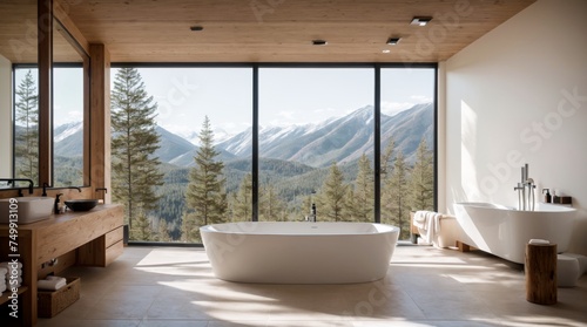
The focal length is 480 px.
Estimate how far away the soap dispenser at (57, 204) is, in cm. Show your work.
Edge pixels: (59, 193), (56, 214)
Real size ~ 18.0 cm
Apparent size = sqrt((59 - 56)**2 + (214 - 193)**2) = 21 px
Depth = focal length * real size / apparent size = 480 * 18.0 / 21 = 411.4 cm
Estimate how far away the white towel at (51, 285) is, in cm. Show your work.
Edge pixels: (37, 286), (66, 283)
Real size ~ 20.5 cm
Apparent size = sqrt((66 - 37)**2 + (286 - 283)**2) = 29 px
Depth = focal length * real size / apparent size = 480 * 20.5 / 29 = 339.3 cm
